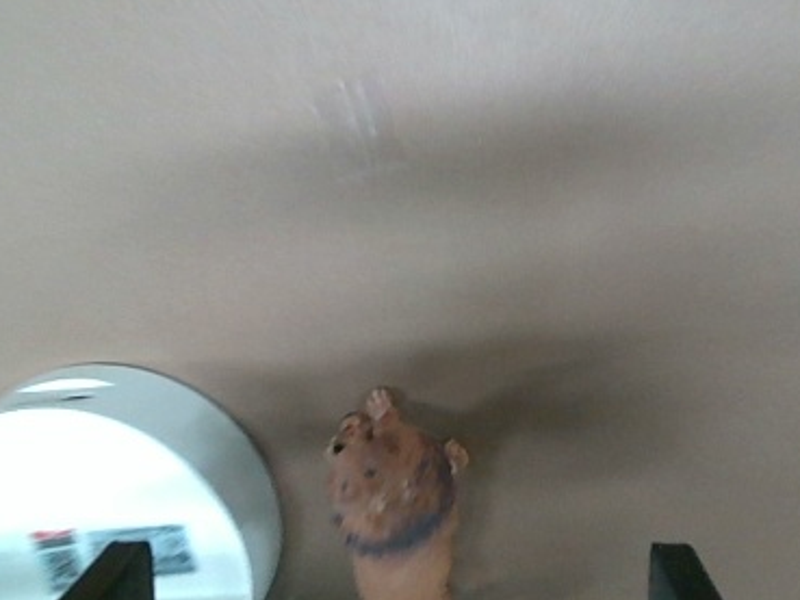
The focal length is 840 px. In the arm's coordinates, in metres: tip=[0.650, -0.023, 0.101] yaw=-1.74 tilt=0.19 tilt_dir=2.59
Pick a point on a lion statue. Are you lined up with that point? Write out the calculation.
Lion statue: at (395, 533)
Spot straight below the gripper: (449, 350)
Offset right in the picture ≈ -0.008 m
Offset up in the picture ≈ -0.022 m
Picture right, in the arm's axes = (cos(yaw), sin(yaw)) = (cos(-1.74), sin(-1.74)) = (-0.168, -0.986)
Picture up, in the arm's axes = (-sin(yaw), cos(yaw)) = (0.986, -0.168)
Move = offset right × picture right + offset up × picture up = -0.008 × (-0.168, -0.986) + (-0.022) × (0.986, -0.168) = (-0.020, 0.012) m
Goal = tip + move = (0.650, -0.023) + (-0.020, 0.012) = (0.630, -0.011) m
Length of the move = √((-0.020)² + 0.012²) = 0.023 m
Lined up (within 0.02 m)? 0.023 ≥ 0.02, so no
